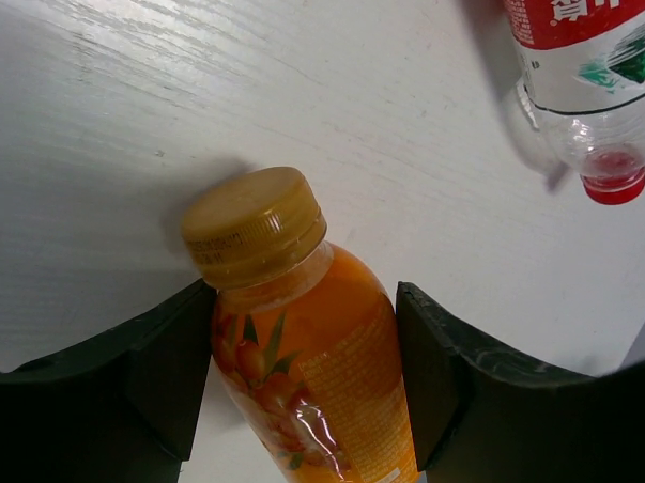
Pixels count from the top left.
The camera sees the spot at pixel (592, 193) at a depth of 26cm.
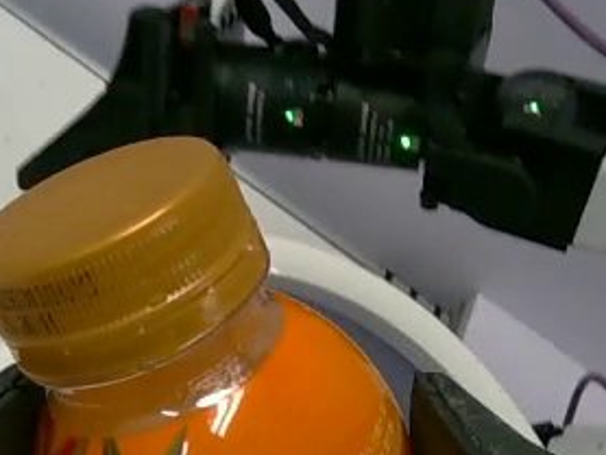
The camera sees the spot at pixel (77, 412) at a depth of 12cm.
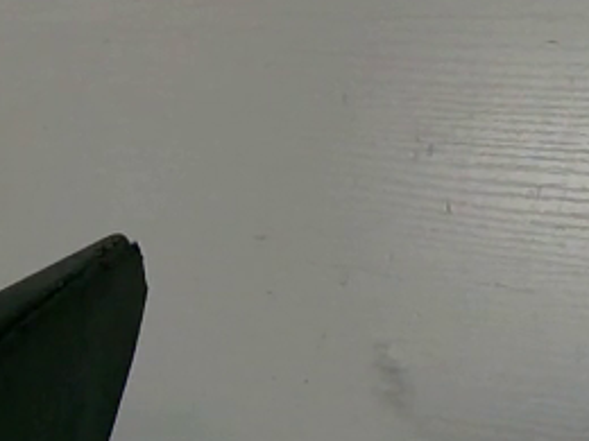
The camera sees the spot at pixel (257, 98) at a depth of 36cm.
